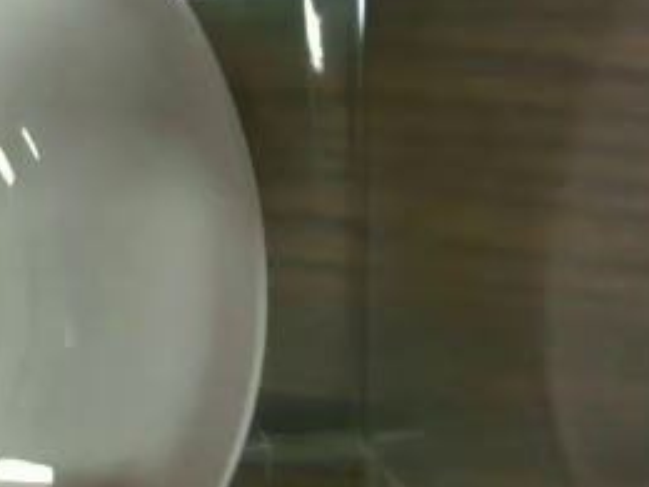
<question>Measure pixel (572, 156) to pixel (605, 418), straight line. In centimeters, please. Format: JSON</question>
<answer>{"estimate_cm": 5.6}</answer>
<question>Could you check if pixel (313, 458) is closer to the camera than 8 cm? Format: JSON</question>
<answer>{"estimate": false}</answer>
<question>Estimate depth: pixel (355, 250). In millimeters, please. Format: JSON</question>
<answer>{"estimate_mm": 167}</answer>
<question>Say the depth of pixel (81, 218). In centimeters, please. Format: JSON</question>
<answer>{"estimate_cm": 14.6}</answer>
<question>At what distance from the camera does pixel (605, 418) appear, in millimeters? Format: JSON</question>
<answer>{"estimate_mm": 184}</answer>
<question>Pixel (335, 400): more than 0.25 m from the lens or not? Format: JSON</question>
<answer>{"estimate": false}</answer>
